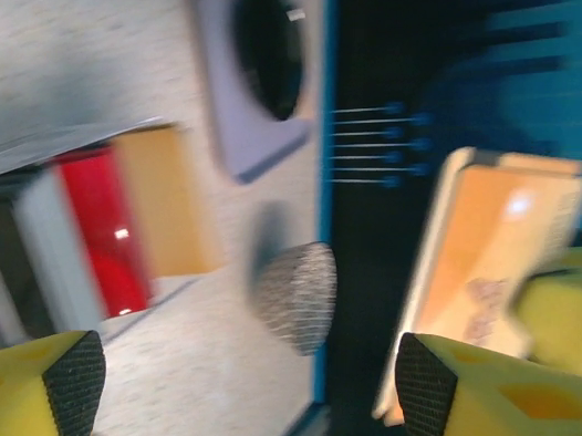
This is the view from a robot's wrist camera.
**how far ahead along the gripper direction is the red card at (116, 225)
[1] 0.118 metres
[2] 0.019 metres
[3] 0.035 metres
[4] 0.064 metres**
[1] 0.118 metres

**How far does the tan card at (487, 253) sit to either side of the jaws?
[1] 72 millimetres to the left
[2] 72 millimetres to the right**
[2] 72 millimetres to the right

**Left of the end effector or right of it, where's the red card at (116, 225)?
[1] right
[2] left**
[2] left

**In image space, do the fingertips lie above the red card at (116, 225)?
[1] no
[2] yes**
[1] no

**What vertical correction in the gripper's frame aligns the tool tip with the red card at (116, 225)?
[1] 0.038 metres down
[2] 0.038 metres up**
[1] 0.038 metres down

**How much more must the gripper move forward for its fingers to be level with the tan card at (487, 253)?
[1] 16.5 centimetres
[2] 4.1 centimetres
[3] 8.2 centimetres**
[2] 4.1 centimetres

